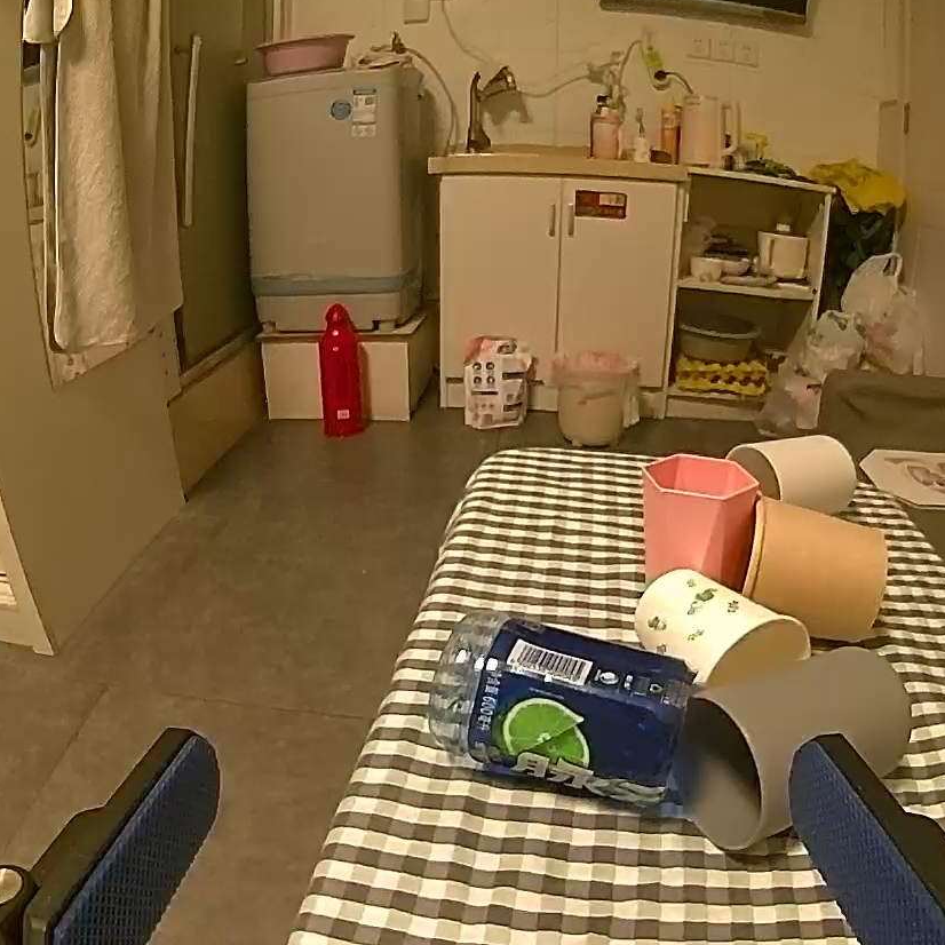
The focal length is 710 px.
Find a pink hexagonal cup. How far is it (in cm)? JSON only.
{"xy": [696, 501], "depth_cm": 37.3}
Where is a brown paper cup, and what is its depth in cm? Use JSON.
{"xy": [816, 568], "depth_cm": 37.3}
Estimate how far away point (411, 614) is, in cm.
127.7
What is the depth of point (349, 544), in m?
1.491
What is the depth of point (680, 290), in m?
2.109
